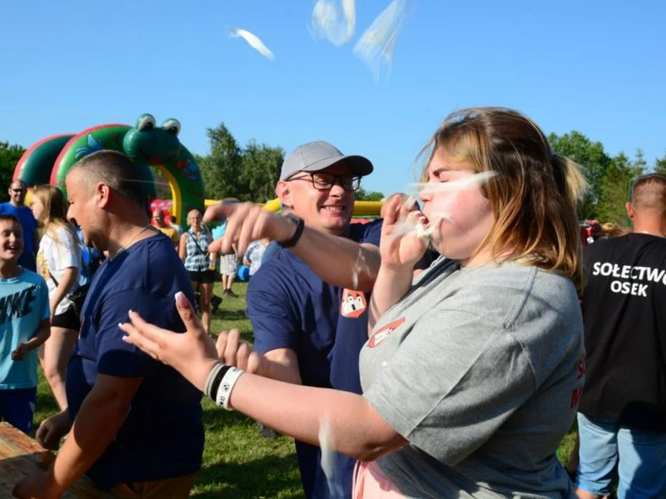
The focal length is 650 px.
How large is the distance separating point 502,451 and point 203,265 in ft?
29.9

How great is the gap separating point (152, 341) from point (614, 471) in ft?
11.1

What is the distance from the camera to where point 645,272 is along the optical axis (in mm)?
3666

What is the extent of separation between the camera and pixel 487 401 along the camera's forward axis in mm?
1226

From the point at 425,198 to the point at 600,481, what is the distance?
10.1 feet

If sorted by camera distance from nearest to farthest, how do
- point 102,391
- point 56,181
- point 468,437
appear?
point 468,437, point 102,391, point 56,181

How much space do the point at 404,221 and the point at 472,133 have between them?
339 mm

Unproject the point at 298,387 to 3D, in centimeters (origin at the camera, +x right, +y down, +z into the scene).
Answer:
(-7, 28, 133)

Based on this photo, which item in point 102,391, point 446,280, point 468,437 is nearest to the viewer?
point 468,437

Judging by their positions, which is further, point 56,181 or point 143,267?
point 56,181

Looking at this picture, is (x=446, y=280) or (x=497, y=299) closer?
(x=497, y=299)

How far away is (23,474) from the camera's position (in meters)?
2.53

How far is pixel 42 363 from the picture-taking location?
560 cm

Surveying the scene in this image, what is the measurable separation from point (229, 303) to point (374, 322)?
1219cm

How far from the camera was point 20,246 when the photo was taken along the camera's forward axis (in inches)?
168

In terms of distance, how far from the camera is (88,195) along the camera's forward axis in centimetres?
242

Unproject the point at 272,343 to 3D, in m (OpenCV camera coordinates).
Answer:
(-0.21, 0.33, 2.26)

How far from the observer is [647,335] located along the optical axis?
3623 mm

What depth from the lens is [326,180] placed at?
101 inches

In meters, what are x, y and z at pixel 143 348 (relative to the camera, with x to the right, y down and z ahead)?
(-0.43, 0.22, 1.46)

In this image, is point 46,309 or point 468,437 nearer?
point 468,437

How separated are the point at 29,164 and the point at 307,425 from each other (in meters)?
14.7

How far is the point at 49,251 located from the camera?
5359 mm
